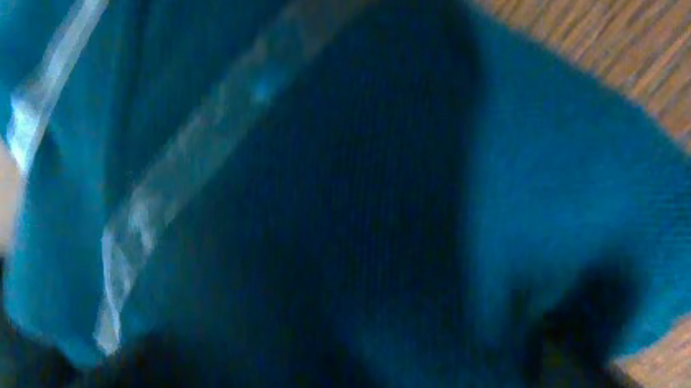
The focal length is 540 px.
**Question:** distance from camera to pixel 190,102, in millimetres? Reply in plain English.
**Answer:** About 106 mm.

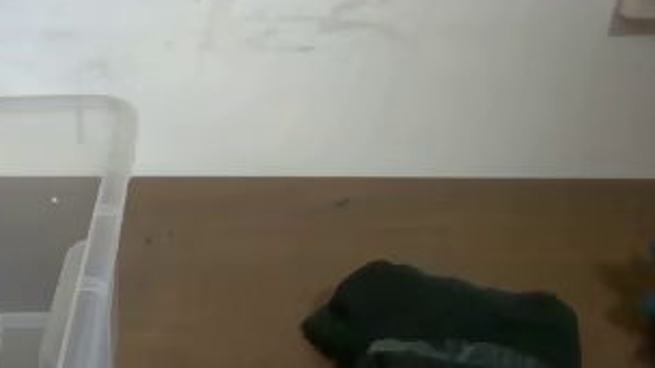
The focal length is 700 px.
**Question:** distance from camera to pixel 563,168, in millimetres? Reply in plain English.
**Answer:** About 687 mm.

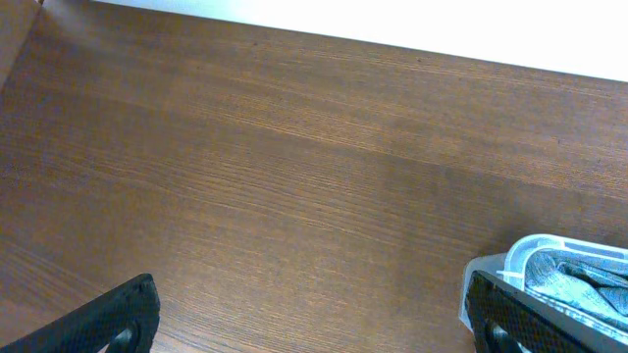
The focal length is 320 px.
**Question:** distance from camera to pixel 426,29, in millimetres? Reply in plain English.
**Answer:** About 382 mm.

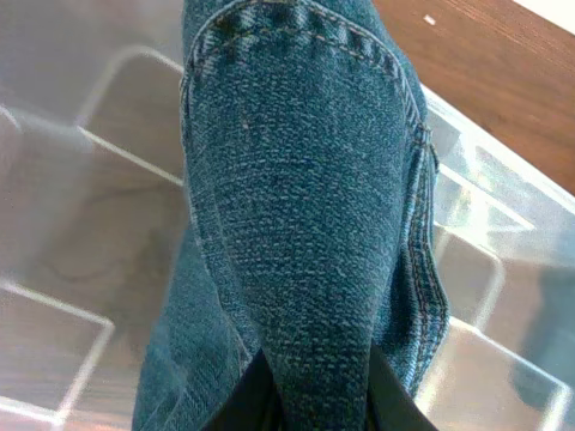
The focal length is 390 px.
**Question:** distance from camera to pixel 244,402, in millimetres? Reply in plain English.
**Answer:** About 63 mm.

